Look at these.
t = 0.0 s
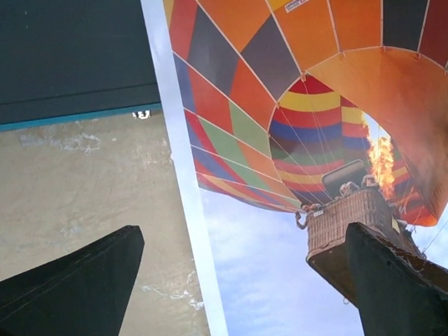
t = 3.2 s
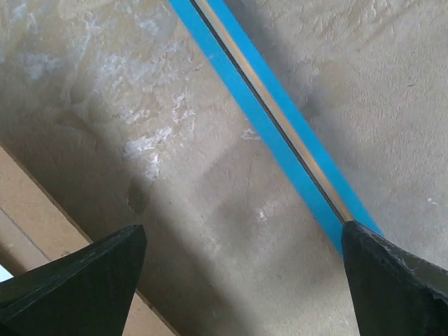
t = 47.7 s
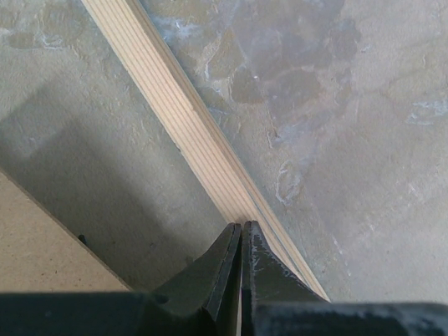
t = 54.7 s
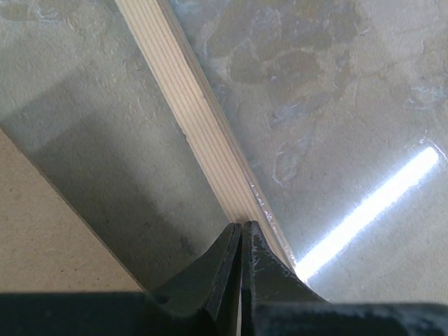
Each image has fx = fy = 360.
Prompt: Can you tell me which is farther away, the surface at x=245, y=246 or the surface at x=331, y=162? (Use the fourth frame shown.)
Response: The surface at x=331, y=162

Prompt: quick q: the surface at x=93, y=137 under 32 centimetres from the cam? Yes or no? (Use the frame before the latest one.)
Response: Yes

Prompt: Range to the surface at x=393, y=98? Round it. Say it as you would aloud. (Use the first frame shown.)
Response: Thirty centimetres

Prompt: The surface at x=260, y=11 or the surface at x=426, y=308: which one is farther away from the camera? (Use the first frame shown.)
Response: The surface at x=260, y=11

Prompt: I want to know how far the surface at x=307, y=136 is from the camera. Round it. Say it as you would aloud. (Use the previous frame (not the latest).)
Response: Seventeen centimetres

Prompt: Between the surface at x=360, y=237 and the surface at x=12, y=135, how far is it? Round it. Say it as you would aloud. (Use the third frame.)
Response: Seventeen centimetres

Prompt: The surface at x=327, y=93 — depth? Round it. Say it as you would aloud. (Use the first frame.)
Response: Thirty centimetres

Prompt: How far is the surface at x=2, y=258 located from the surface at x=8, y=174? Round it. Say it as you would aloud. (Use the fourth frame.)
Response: Three centimetres

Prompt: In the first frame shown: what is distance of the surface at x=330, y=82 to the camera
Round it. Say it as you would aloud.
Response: Thirty centimetres

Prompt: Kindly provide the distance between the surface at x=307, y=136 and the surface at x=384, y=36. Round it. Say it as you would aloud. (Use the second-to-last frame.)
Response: Six centimetres

